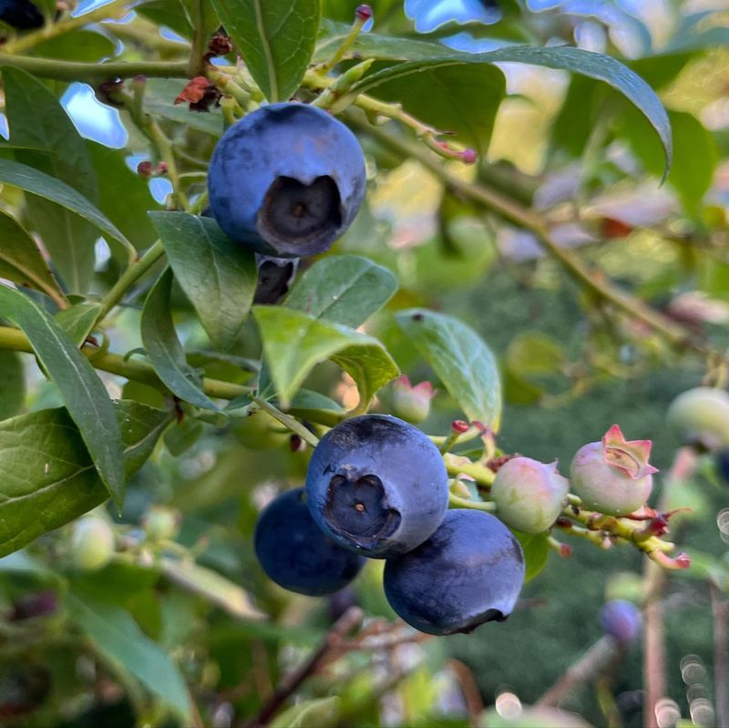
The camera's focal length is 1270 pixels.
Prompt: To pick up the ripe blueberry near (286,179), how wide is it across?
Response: From the image, the width of the ripe blueberry near (286,179) is estimated at 0.6 inches.

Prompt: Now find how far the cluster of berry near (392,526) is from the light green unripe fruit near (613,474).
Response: The Euclidean distance from the light green unripe fruit near (613,474) to the cluster of berry near (392,526) measures 1.0 inches.

